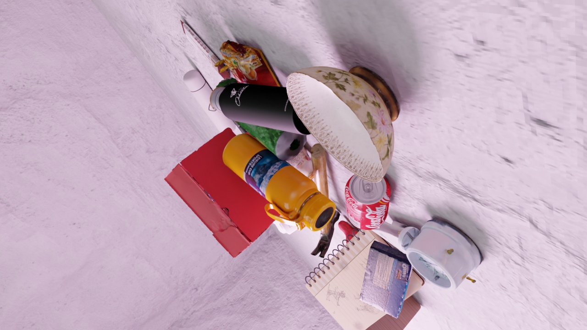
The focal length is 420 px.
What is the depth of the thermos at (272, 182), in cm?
75.4
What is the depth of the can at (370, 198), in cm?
62.0
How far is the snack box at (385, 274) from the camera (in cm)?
79.6
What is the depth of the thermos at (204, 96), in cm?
122.9
